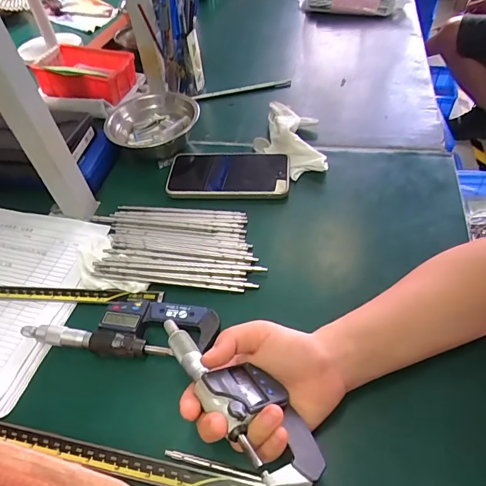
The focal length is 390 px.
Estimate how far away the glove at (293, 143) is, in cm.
54.6
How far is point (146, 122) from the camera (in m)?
0.535
